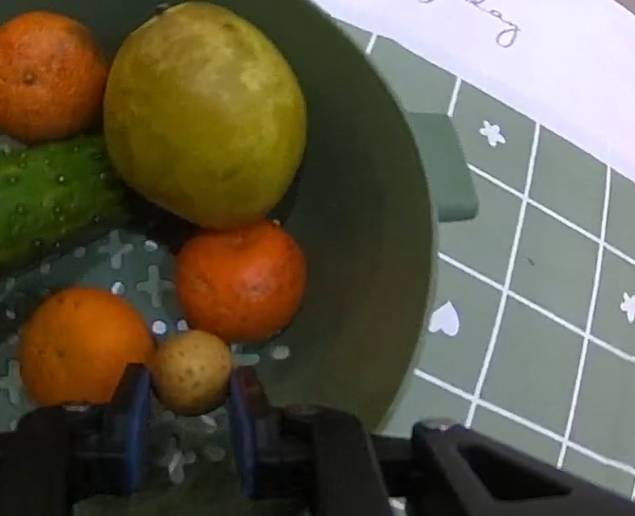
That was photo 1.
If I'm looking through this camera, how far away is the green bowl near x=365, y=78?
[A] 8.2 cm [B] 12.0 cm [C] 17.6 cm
C
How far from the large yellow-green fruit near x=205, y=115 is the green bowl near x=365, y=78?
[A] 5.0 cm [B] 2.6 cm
A
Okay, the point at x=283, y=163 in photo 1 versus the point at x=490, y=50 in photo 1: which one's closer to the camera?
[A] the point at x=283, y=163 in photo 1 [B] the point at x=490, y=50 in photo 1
A
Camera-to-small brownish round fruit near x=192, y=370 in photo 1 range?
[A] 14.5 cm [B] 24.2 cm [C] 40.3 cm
A
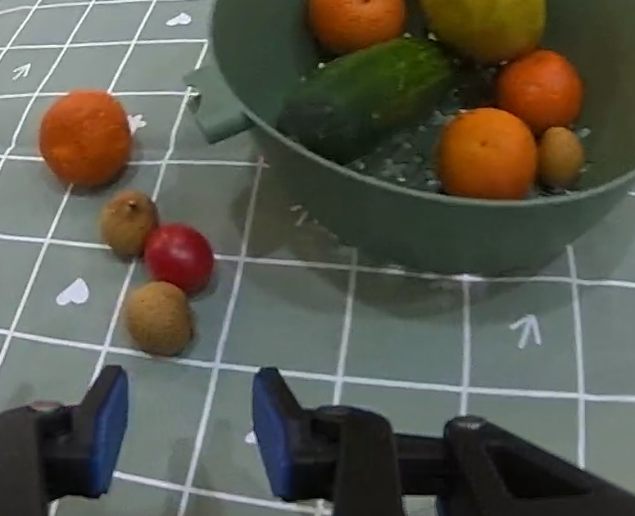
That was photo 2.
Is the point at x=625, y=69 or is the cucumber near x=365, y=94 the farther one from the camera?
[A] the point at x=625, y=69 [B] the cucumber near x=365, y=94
A
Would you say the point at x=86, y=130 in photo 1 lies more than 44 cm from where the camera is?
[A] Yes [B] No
B
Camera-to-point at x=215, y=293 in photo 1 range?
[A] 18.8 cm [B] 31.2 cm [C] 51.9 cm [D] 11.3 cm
A
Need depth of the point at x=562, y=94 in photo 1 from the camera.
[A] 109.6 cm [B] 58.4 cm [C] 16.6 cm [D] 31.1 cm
D
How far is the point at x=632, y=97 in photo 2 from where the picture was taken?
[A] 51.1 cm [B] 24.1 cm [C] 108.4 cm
B
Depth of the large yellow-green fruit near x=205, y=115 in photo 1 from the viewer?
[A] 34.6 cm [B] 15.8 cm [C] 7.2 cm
B
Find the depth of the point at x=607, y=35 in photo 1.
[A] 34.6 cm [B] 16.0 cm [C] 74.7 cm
A
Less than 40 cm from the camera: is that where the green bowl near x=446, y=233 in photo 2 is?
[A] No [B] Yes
B
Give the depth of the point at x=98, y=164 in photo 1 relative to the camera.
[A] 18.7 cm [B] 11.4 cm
A
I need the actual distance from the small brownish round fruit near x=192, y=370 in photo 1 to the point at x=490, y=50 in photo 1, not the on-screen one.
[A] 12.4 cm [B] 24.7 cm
B
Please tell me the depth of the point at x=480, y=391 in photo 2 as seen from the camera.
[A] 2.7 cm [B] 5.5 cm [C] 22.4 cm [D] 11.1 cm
C
